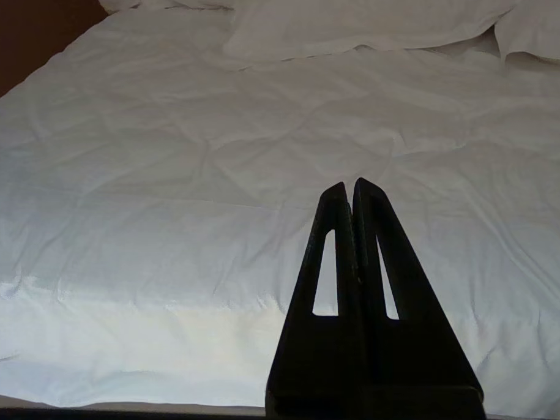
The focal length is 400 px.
Check whether the distance from the camera to the spot at pixel (216,375) is below 1000 millimetres. Return a boolean.
=> true
For the spot at pixel (27,69) and the spot at pixel (365,87), how much farther from the camera is the first?
=> 1055 millimetres
Let me know whether the spot at pixel (243,39) is farther from the camera than 1400 millimetres. Return a boolean.
=> false
How far are the spot at pixel (27,69) and the spot at pixel (323,8) from each other?
=> 1550 millimetres
